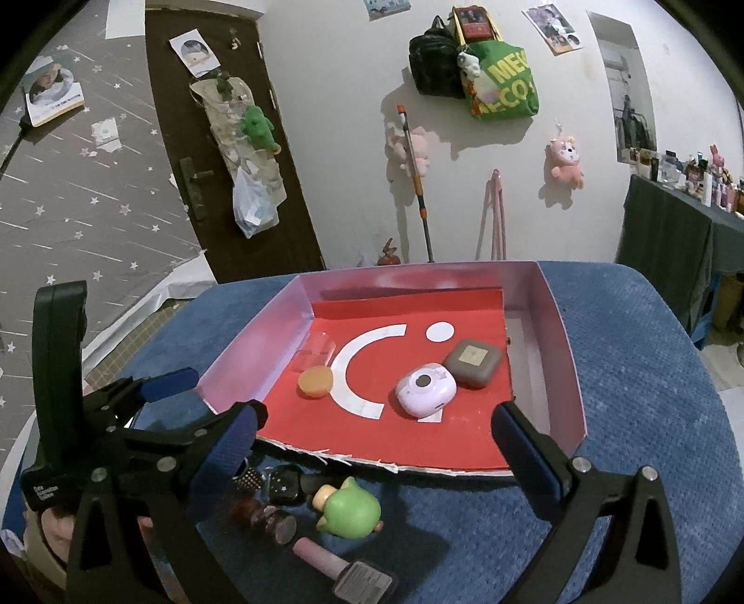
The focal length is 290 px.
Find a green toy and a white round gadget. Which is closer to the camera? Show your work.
Green toy: pixel (349, 510), depth ≈ 15.5 cm
White round gadget: pixel (427, 389), depth ≈ 23.3 cm
Depths: 15.5 < 23.3
Closer: green toy
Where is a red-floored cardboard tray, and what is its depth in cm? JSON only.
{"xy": [375, 313], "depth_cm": 37.2}
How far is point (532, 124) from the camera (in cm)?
92.3
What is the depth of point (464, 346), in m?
0.270
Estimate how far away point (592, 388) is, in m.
0.205
